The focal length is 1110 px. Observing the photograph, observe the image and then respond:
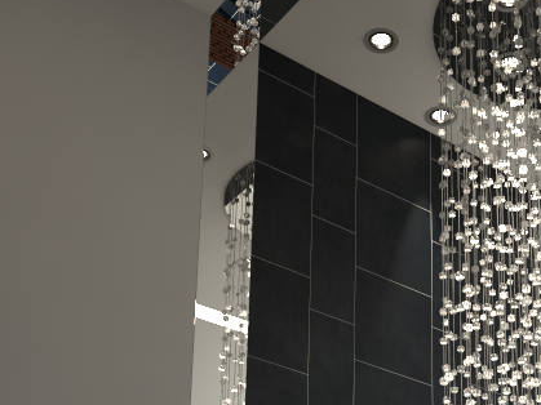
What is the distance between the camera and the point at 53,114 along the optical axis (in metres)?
5.66

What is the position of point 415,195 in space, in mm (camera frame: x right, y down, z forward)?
(847, -48, 6854)

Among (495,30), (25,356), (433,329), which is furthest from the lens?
(433,329)

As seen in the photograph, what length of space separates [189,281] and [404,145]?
1927mm

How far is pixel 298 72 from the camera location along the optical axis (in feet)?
22.1

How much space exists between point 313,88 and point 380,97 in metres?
0.45

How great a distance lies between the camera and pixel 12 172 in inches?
212

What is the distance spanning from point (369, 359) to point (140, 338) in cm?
137

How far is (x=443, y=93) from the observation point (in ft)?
21.0

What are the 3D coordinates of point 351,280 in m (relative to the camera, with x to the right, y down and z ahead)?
(0.44, 0.40, 6.27)

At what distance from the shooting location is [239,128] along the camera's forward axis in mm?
6285

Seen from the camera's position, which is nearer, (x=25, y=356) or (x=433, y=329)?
(x=25, y=356)

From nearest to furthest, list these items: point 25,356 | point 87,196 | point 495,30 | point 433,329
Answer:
1. point 25,356
2. point 87,196
3. point 495,30
4. point 433,329

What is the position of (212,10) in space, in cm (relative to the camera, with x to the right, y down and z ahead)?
(-28, -94, 648)

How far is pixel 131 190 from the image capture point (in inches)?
225

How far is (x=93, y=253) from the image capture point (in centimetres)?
542

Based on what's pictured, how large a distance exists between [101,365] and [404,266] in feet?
6.88

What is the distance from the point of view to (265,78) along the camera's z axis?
6552 mm

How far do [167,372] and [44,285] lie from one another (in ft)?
2.15

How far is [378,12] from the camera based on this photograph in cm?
639

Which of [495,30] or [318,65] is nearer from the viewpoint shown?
[495,30]

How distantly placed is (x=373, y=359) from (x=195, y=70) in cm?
171

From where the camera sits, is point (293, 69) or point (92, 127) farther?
point (293, 69)
